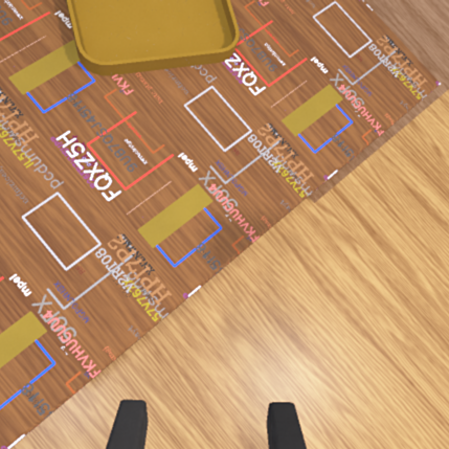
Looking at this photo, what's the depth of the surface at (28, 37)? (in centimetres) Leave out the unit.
37.1

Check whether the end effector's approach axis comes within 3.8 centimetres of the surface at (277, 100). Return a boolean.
false

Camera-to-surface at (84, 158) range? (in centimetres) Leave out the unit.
35.6

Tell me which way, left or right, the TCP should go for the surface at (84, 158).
left

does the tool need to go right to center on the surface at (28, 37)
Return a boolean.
false

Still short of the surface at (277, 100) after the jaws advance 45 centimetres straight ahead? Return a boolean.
false

